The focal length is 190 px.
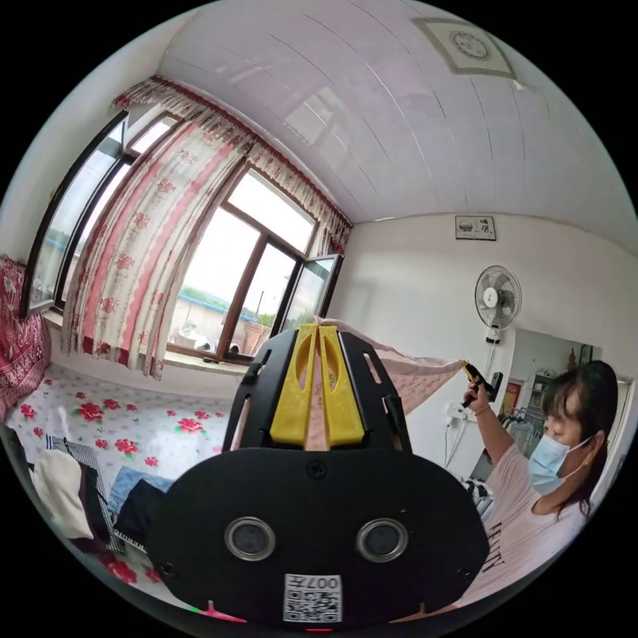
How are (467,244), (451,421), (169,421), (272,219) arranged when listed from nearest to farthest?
(169,421) < (451,421) < (467,244) < (272,219)

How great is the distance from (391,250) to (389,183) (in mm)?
791

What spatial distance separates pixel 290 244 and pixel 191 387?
6.145 ft

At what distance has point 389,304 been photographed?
1878 mm

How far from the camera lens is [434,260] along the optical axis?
1.686m

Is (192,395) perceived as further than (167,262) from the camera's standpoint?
Yes

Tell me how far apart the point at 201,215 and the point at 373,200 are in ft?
6.299

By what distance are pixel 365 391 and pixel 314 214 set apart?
2350 mm

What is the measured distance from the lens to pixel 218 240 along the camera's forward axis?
1556 mm

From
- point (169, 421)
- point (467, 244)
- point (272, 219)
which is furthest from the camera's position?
point (272, 219)

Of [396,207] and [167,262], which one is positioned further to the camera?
[396,207]

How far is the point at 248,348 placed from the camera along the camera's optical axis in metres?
2.038

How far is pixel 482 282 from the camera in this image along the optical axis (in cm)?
112.2

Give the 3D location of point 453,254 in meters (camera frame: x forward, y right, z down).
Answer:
(1.566, 1.359, -0.706)

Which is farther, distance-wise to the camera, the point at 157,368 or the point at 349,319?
the point at 349,319

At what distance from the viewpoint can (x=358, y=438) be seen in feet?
0.199

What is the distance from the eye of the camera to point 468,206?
57.32 inches

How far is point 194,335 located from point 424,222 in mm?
2821

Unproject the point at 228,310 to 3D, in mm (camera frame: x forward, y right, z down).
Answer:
(1793, -961, -133)

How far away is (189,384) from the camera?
1339 mm

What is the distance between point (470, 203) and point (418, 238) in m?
0.784

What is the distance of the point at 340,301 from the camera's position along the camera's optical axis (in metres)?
2.289

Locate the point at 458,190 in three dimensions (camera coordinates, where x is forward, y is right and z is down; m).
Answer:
(1.344, 1.438, -1.393)
